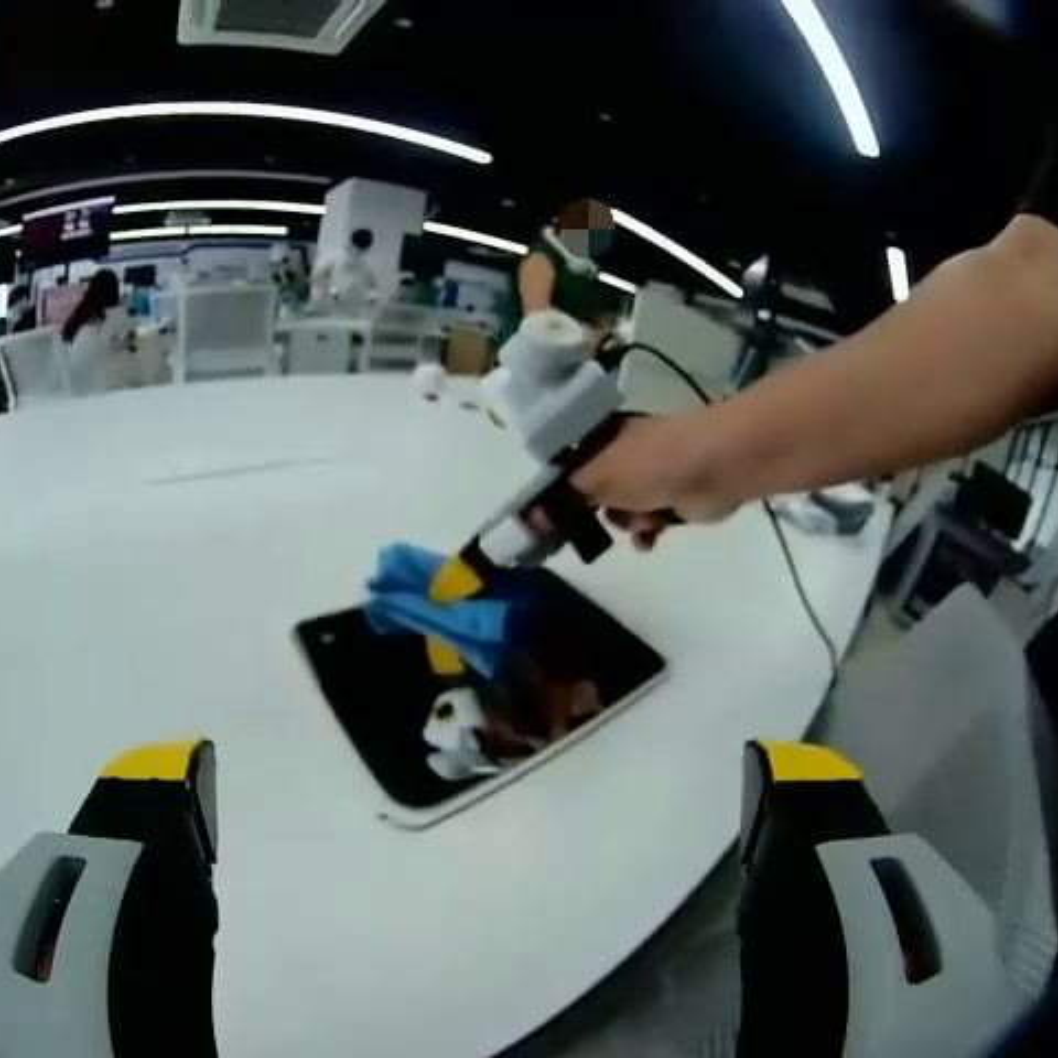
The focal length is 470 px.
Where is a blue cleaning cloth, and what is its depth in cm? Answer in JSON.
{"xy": [477, 627], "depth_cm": 30.6}
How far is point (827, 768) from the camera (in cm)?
7.4
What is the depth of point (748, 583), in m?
0.460
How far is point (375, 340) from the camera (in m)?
3.065
